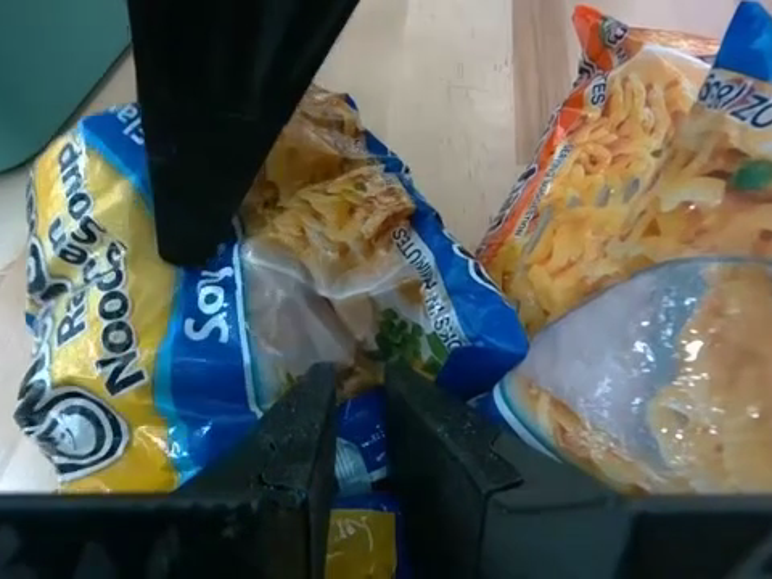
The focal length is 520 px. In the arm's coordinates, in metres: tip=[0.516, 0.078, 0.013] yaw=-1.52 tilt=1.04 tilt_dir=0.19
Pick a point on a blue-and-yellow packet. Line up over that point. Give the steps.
Blue-and-yellow packet: at (197, 336)
Going straight down, the gripper lands at: (361, 385)
Offset right in the image ≈ -0.027 m
Offset up in the image ≈ 0.000 m
Image right, in the arm's axes = (cos(yaw), sin(yaw)) = (cos(-1.52), sin(-1.52)) = (0.051, -0.999)
Image up, in the arm's axes = (-sin(yaw), cos(yaw)) = (0.999, 0.051)
Move = offset right × image right + offset up × image up = -0.027 × (0.051, -0.999) + 0.000 × (0.999, 0.051) = (-0.001, 0.027) m
Target = tip + move = (0.516, 0.078) + (-0.001, 0.027) = (0.515, 0.105) m
Length of the move = √((-0.001)² + 0.027²) = 0.027 m
Lined up before moving (within 0.02 m)? 0.027 ≥ 0.02, so no
